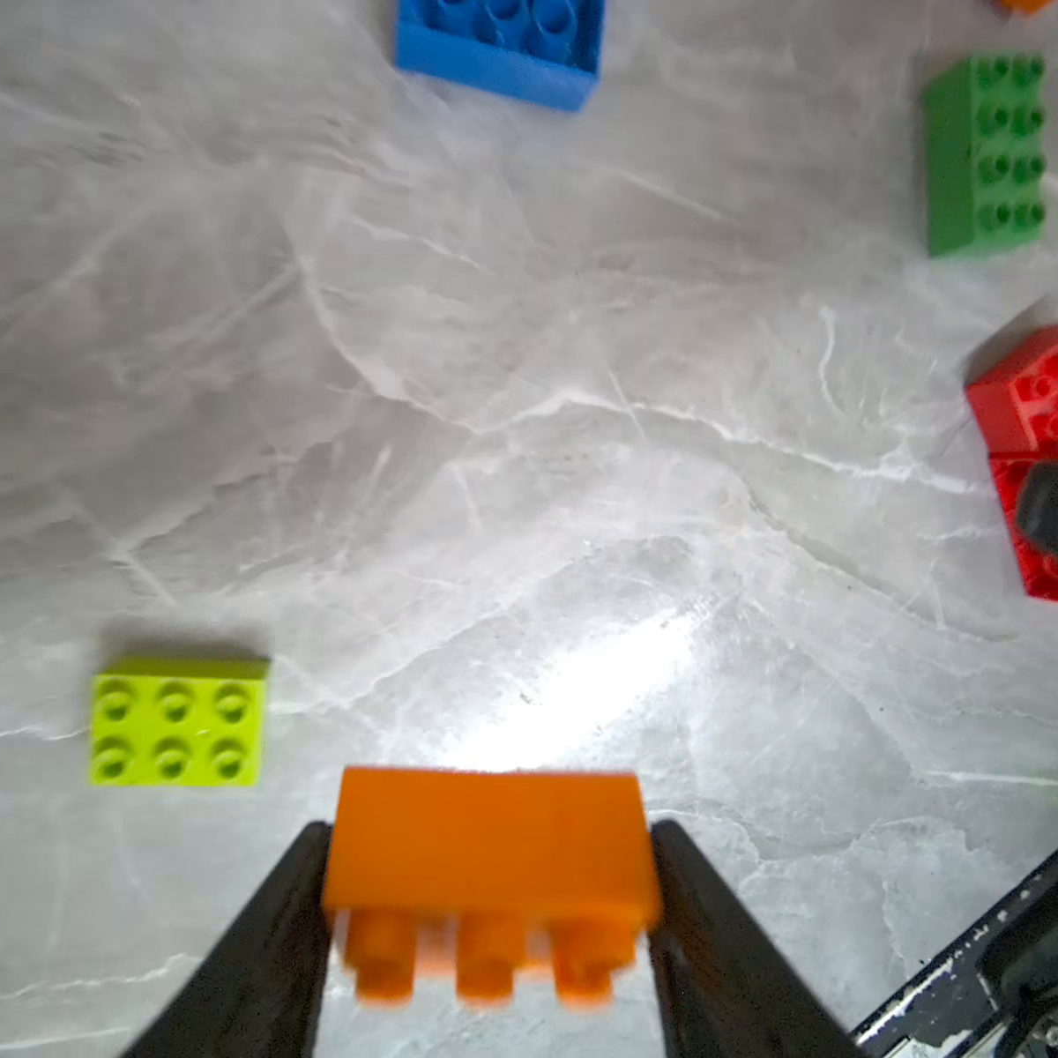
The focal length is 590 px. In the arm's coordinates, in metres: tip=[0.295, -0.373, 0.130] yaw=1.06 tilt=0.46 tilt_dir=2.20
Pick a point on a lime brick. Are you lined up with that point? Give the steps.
Lime brick: pixel (179, 714)
Going straight down, the gripper lands at: (490, 858)
Offset right in the picture: about -0.076 m
Offset up in the picture: about -0.008 m, after correcting for the viewing angle (in raw pixels, the point is above the landing spot)
Picture right, in the arm's axes = (cos(yaw), sin(yaw)) = (cos(1.06), sin(1.06)) = (0.489, 0.872)
Picture up, in the arm's axes = (-sin(yaw), cos(yaw)) = (-0.872, 0.489)
Move = offset right * picture right + offset up * picture up = -0.076 * (0.489, 0.872) + (-0.008) * (-0.872, 0.489) = (-0.030, -0.070) m
Goal = tip + move = (0.295, -0.373) + (-0.030, -0.070) = (0.265, -0.443) m
Length of the move = sqrt((-0.030)^2 + (-0.070)^2) = 0.076 m
Lined up (within 0.02 m)? 0.076 >= 0.02, so no
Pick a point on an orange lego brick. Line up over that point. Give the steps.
Orange lego brick: pixel (490, 875)
Going straight down, the gripper lands at: (490, 858)
Offset right in the picture: about -0.003 m
Offset up in the picture: about 0.006 m, after correcting for the viewing angle (in raw pixels, the point is below the landing spot)
Picture right, in the arm's axes = (cos(yaw), sin(yaw)) = (cos(1.06), sin(1.06)) = (0.489, 0.872)
Picture up, in the arm's axes = (-sin(yaw), cos(yaw)) = (-0.872, 0.489)
Move = offset right * picture right + offset up * picture up = -0.003 * (0.489, 0.872) + 0.006 * (-0.872, 0.489) = (-0.007, 0.000) m
Goal = tip + move = (0.295, -0.373) + (-0.007, 0.000) = (0.288, -0.373) m
Length of the move = sqrt((-0.007)^2 + 0.000^2) = 0.007 m
Lined up before the move (within 0.02 m)? 0.007 < 0.02, so yes
